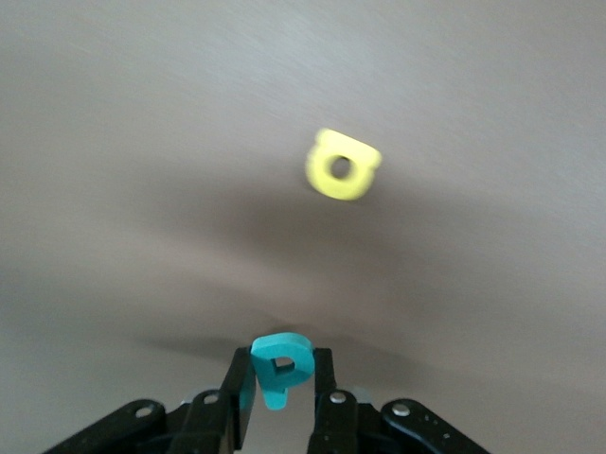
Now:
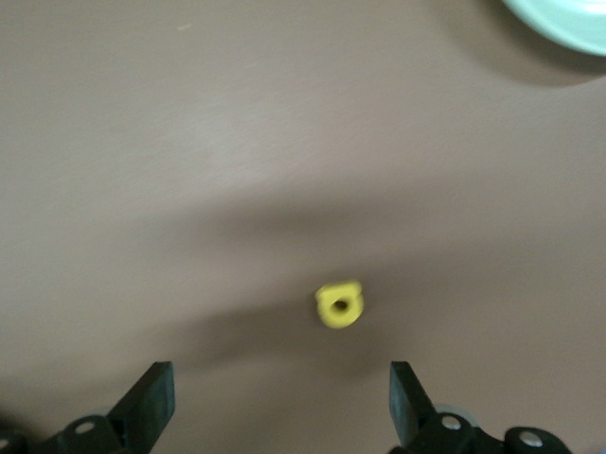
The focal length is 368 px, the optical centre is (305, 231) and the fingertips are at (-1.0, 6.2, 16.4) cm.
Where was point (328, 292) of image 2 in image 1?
[331, 136]
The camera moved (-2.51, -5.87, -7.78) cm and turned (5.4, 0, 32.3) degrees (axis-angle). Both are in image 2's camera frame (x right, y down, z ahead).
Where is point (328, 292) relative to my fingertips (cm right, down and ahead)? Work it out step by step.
Same point in image 1: (331, 136)
Lens distortion: small
Without the rotation = (331, 136) rotated by (-5.4, 0, -32.3) degrees = (286, 171)
Disparity in y = 171 − 292 = -121 px
Pixels from centre = 171 − 231 = -60 px
Depth = (focal length × move down − pixels from centre × move ahead) / disparity = (368 × (-5.87) − (-60) × (-7.78)) / (-121) = (-2160.16 − 466.8) / (-121) = -2626.96 / (-121) = 21.7 cm
Right of the camera = (x − centre x) × depth / focal length = (328 − 305) × 21.7 / 368 = 1.4 cm
Down from the camera = (y − centre y) × depth / focal length = (292 − 231) × 21.7 / 368 = 3.6 cm
Offset = (right, down, depth) − fingertips = (1.4, 3.6, 21.7) − (-1.0, 6.2, 16.4) = (2.4, -2.6, 5.3) cm
Would the fingertips close on that exact spot? no
